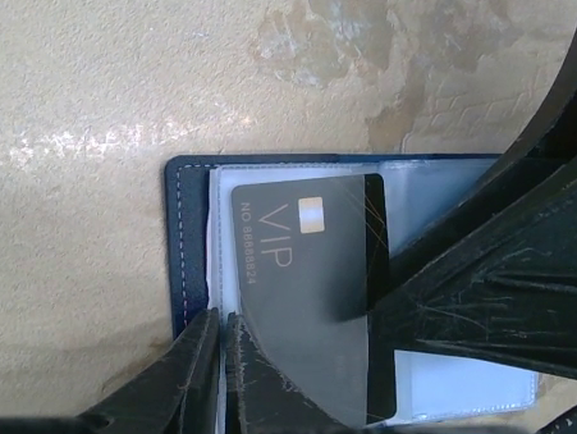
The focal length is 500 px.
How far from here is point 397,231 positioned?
169 millimetres

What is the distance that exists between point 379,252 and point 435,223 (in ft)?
0.067

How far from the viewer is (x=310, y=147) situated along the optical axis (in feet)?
0.557

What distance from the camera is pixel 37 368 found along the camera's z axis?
12.5 cm

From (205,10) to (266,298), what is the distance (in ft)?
0.290

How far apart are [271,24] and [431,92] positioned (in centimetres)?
7.2

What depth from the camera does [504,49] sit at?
0.724 ft

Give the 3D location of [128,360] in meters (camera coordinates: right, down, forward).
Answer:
(-0.046, 0.041, 0.138)

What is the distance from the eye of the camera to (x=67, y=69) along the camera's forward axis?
12.9cm

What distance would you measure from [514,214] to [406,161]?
0.152ft

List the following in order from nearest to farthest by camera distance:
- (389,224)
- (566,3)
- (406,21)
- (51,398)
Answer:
1. (51,398)
2. (389,224)
3. (406,21)
4. (566,3)

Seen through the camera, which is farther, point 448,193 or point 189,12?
point 448,193

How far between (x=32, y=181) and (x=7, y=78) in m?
0.026

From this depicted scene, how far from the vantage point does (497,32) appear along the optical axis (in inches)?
8.58

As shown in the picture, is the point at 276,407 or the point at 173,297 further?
the point at 173,297

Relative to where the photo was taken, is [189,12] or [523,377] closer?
[189,12]

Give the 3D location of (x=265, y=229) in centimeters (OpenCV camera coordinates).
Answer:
(-0.7, 0.4, 15.1)

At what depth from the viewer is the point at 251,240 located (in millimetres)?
150

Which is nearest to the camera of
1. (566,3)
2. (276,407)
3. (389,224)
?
(276,407)

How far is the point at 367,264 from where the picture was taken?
164mm

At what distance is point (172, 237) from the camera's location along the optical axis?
0.143 metres

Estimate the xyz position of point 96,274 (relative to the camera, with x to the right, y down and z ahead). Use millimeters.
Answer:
(-53, 16, 133)

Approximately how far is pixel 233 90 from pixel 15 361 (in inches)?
3.90
